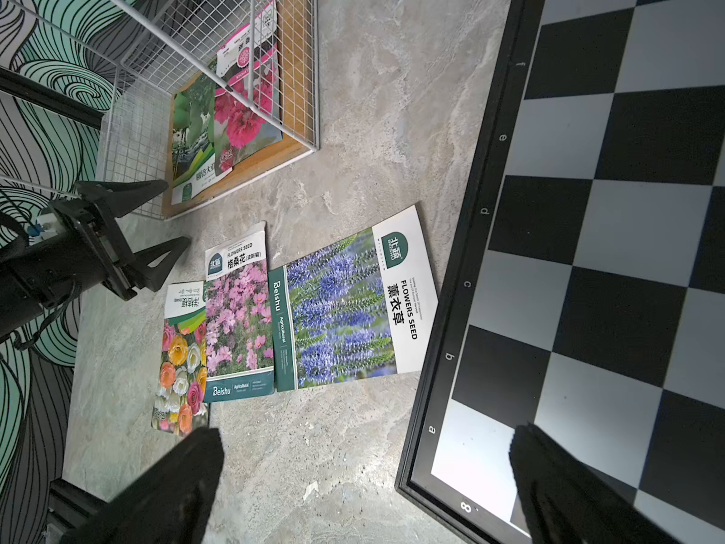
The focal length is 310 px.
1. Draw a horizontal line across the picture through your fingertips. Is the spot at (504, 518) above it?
No.
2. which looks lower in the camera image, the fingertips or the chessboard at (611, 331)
The fingertips.
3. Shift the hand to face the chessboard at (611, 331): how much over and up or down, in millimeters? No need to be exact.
Right by 111 millimeters and up by 3 millimeters.
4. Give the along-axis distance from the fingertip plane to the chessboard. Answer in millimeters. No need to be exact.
Roughly 49 millimeters.
